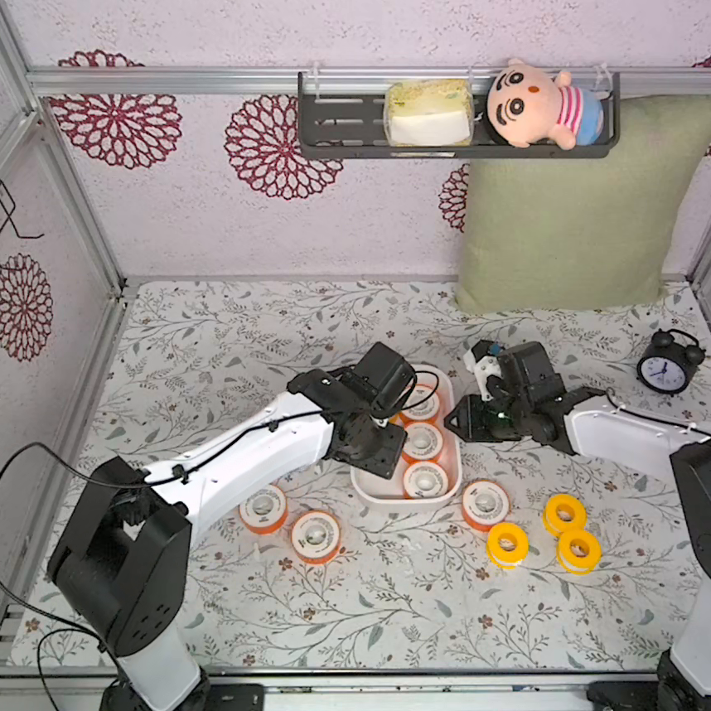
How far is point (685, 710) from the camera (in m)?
0.659
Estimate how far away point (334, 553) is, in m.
0.883
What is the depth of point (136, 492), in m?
0.483
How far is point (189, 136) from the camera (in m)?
1.041
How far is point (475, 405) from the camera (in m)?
0.869
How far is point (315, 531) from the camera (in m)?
0.901
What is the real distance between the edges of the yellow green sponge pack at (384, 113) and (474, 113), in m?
0.133
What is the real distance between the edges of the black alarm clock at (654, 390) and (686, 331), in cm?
11.2
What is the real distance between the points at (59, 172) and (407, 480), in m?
0.780
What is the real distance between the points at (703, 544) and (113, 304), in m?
1.133
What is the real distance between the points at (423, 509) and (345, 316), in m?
0.418
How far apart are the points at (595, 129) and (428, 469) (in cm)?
55.7
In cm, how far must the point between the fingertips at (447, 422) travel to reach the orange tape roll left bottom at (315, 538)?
26.5
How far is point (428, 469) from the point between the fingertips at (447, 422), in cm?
7.9
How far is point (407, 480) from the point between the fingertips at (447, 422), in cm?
11.0
